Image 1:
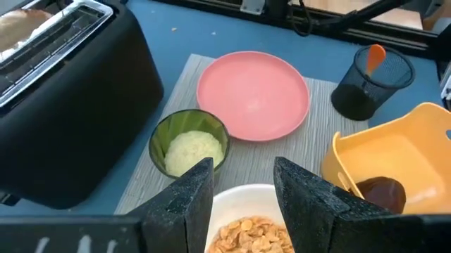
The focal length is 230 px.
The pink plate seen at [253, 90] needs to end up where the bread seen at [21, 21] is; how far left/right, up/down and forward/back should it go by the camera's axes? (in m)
left: 0.267; up: 0.043; back: 0.192
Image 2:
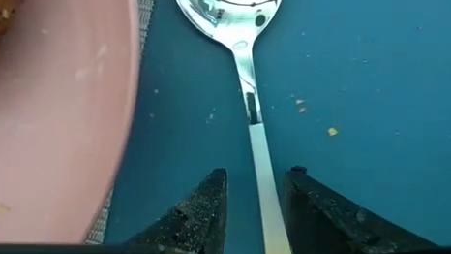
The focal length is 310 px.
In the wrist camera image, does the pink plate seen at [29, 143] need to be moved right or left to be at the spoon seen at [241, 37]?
right
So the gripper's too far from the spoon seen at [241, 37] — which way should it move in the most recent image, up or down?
up
